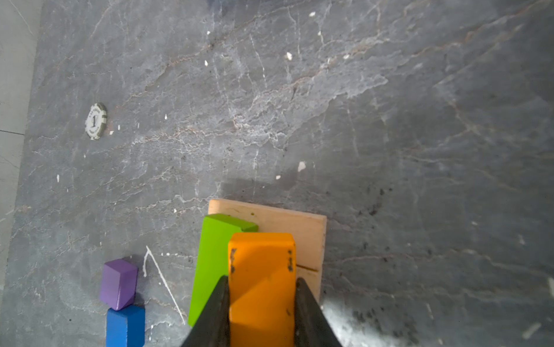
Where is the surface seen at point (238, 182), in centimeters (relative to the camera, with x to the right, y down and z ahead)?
(-2.8, 0.6, 13.9)

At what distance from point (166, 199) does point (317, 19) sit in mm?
170

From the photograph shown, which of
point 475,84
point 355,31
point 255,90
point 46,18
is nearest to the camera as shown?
point 475,84

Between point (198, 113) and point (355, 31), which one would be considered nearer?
point (355, 31)

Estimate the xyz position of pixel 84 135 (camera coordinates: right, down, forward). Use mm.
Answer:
(-238, -44, 227)

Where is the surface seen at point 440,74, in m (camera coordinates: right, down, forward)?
(0.079, -0.045, 0.101)

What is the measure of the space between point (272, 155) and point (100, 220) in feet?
0.683

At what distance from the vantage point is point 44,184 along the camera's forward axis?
26.1 cm

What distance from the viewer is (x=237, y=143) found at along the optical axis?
0.463ft

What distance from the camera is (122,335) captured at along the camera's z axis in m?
0.153

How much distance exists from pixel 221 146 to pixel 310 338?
0.119 m

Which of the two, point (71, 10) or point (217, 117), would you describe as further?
point (71, 10)

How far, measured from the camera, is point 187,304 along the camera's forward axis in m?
0.148

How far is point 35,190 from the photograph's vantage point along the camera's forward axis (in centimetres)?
27.2

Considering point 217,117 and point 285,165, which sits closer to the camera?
point 285,165

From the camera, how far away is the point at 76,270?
0.213 m

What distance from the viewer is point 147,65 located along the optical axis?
188 millimetres

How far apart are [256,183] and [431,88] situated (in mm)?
105

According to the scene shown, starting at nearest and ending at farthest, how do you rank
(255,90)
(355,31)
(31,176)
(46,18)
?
(355,31), (255,90), (31,176), (46,18)

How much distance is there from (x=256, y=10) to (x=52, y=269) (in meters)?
0.370

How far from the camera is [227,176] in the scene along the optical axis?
142 millimetres

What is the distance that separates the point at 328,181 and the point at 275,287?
0.060 m

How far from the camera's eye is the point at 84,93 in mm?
234
